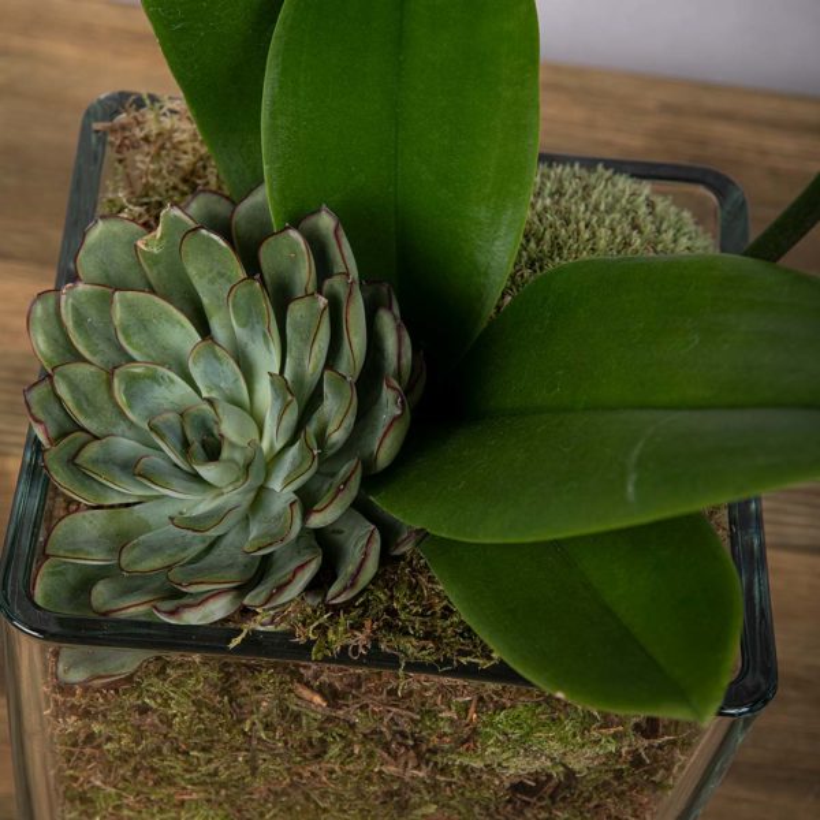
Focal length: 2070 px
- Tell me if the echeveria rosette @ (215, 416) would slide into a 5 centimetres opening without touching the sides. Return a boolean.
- False
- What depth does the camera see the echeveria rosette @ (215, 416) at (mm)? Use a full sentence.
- The distance between the lens and the echeveria rosette @ (215, 416) is 566 millimetres.
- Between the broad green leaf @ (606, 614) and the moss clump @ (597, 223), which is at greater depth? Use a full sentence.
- Of the broad green leaf @ (606, 614) and the moss clump @ (597, 223), the one sitting further away is the moss clump.
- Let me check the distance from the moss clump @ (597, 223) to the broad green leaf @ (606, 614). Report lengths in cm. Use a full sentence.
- The segment joining the moss clump @ (597, 223) and the broad green leaf @ (606, 614) has a length of 21 centimetres.
